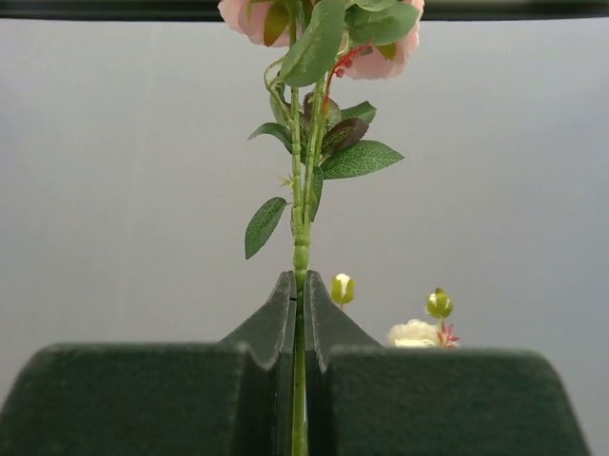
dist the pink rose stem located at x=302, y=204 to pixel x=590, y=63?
66.5 centimetres.

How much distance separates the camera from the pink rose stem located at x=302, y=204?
15.5 centimetres.

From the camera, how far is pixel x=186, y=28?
65.7 centimetres.

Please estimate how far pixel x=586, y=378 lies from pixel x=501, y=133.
39.2 centimetres.

